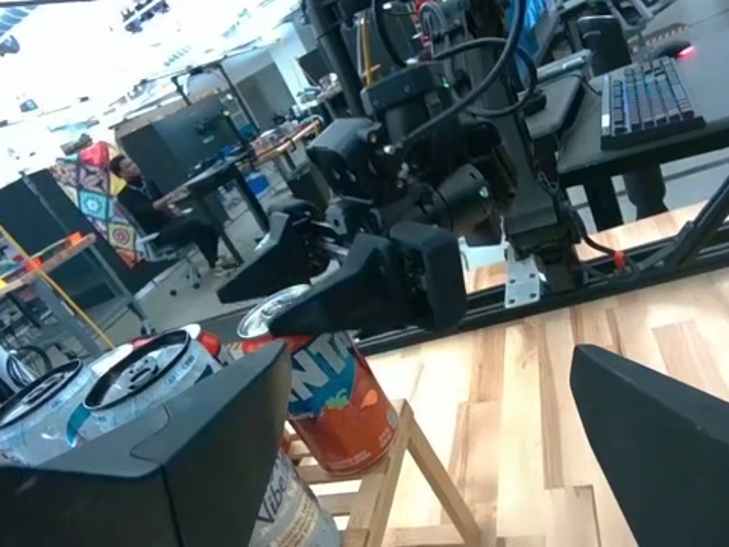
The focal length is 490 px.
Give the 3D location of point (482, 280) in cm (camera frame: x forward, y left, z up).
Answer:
(79.9, -19.3, -1.1)

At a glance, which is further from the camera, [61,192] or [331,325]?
[61,192]

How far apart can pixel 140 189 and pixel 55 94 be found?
4.170 feet

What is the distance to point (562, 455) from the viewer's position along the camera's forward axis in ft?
1.51

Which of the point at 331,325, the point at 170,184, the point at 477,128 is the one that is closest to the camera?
the point at 331,325

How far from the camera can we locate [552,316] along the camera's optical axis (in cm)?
64.6

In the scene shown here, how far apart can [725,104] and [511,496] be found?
2.476 feet

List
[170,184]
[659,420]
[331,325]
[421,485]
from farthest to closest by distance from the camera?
[170,184] > [421,485] > [331,325] > [659,420]

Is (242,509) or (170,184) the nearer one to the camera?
(242,509)

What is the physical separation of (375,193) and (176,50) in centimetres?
547.4

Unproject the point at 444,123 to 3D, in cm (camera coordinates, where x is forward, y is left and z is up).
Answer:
(34.3, -5.6, 10.5)

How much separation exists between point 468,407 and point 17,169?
17.072 feet

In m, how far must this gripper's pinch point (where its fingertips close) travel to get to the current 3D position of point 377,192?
0.22

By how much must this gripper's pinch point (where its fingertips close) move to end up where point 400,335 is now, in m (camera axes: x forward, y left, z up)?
(0.647, -0.040, -0.075)

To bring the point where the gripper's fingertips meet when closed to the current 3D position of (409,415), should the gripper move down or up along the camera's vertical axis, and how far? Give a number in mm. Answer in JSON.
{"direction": "down", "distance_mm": 88}

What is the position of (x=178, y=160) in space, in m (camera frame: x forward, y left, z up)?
(4.434, 1.645, 1.003)

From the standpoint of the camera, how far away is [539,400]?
534mm

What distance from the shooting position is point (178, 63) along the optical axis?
5.00m

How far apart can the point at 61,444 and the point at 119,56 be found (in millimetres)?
5528

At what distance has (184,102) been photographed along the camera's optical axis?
460.5cm

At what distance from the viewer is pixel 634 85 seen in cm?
99.8

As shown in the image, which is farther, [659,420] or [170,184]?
[170,184]

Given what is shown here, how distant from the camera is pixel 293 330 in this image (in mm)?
275

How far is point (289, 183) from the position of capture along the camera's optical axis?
4300 millimetres

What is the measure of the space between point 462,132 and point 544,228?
11.30 inches

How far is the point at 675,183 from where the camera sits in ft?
6.88

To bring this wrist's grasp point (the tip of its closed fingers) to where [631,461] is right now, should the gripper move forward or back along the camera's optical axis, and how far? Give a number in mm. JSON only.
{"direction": "back", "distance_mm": 27}
